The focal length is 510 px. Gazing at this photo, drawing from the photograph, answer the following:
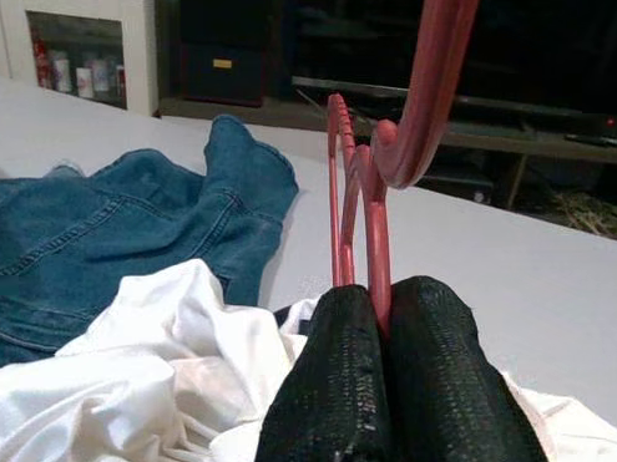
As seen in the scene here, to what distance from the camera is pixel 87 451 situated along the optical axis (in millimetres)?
192

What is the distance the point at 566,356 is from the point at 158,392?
0.292m

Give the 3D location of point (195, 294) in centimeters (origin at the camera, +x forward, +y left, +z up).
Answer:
(29.0, 6.4, -3.6)

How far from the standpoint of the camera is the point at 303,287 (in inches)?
16.17

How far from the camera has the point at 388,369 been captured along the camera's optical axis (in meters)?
0.078

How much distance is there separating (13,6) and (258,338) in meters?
1.388

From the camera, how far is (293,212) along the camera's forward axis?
1.800 feet

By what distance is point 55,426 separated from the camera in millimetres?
188

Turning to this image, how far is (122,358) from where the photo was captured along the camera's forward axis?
0.715 feet

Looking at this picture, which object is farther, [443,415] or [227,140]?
[227,140]

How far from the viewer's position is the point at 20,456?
18.3 centimetres

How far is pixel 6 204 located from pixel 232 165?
19.1 centimetres

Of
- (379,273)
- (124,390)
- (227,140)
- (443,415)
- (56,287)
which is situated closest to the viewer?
(443,415)

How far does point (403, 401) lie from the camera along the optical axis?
6.7 centimetres

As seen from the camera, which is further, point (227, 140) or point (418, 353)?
point (227, 140)

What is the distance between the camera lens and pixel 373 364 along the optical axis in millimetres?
67

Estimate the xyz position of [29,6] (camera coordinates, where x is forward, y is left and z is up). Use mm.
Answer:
(1293, 680, 547)

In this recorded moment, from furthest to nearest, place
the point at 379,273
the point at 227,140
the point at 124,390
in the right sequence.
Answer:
the point at 227,140, the point at 124,390, the point at 379,273

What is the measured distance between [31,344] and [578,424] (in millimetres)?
330

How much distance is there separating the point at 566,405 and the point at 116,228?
373 mm

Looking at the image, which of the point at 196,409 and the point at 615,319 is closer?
the point at 196,409

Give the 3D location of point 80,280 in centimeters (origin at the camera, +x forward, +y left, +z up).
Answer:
(37.7, 16.6, -3.7)

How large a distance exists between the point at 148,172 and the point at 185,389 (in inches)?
13.97
